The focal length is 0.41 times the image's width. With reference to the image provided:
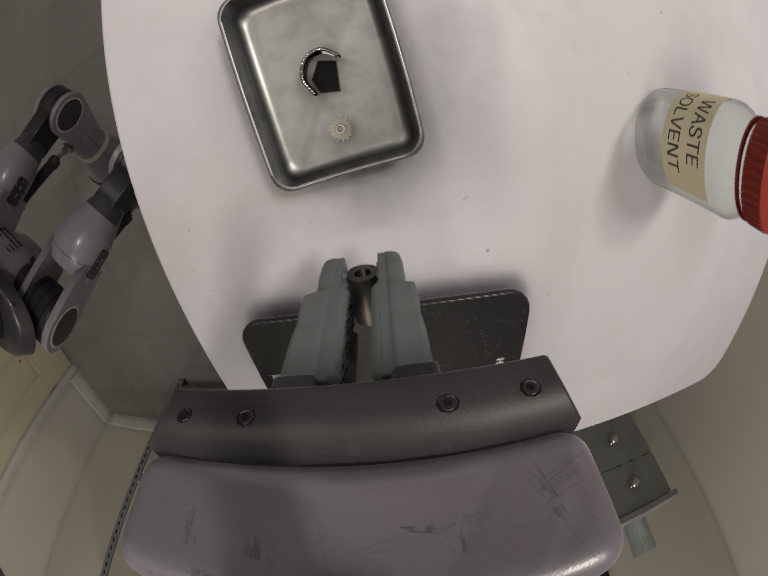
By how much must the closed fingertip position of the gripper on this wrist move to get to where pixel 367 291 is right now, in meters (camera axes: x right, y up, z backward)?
(0.002, -0.005, 0.014)

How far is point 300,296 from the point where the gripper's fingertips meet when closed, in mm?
91

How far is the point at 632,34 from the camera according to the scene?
0.122 m

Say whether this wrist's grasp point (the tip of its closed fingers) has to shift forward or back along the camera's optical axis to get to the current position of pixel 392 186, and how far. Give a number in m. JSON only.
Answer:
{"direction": "forward", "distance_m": 0.034}

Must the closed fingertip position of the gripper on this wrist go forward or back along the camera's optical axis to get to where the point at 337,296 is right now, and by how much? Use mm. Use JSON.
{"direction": "back", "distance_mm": 35}

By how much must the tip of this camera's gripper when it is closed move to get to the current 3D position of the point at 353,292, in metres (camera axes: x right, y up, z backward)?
(-0.005, -0.006, 0.012)

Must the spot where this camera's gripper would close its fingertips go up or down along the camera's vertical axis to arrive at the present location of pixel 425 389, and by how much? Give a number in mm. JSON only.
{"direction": "down", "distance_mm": 25}

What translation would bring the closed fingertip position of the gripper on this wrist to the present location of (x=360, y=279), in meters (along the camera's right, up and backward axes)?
(-0.001, 0.000, 0.016)

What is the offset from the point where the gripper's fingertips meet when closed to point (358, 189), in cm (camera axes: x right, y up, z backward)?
(-0.7, 5.6, -3.4)

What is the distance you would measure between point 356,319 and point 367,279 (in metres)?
0.024

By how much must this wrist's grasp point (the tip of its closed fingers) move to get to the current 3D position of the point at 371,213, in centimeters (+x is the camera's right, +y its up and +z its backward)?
(0.1, 4.3, -4.3)

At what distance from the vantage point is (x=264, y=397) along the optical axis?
66mm

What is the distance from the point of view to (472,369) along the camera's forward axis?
0.066 metres

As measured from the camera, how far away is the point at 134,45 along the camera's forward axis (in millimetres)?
119

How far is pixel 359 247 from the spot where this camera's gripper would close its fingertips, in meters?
0.060

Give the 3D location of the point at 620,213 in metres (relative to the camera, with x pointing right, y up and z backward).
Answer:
(0.185, 0.058, -0.196)

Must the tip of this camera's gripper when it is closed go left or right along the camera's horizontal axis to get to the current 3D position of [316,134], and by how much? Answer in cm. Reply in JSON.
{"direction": "left", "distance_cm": 3.0}

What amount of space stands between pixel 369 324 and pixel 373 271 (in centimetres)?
2.6

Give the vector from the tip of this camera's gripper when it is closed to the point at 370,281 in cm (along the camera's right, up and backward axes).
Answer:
(0.3, -0.1, 1.6)
